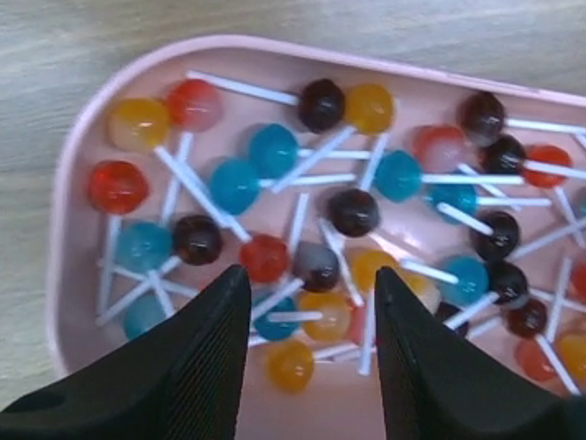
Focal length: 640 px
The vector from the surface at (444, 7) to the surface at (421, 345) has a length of 12.6 centimetres.
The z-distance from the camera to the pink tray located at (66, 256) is 16.4 centimetres.
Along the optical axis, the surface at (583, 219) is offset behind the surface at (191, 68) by 3.0 centimetres.
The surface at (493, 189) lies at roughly 19.7 centimetres from the camera.
